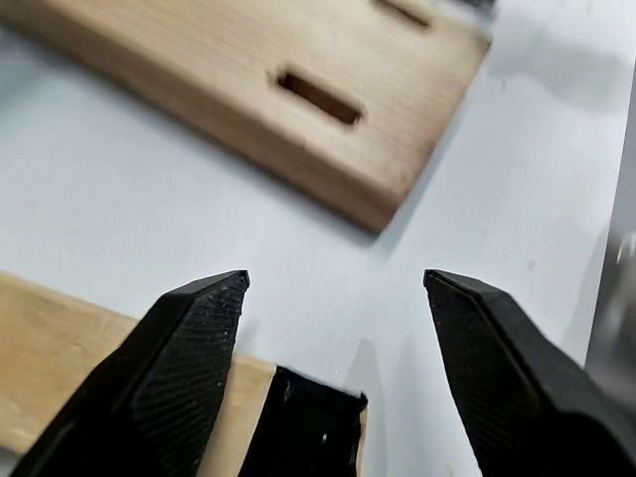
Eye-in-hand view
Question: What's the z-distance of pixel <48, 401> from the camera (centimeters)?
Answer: about 8.5 cm

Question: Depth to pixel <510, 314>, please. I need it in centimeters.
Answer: about 6.3 cm

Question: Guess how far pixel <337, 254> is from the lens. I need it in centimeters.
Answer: about 12.7 cm

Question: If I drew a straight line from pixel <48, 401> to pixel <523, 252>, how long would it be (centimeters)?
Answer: about 18.8 cm

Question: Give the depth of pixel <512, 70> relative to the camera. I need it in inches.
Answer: about 7.8 in

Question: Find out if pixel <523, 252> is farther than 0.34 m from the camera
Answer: nope

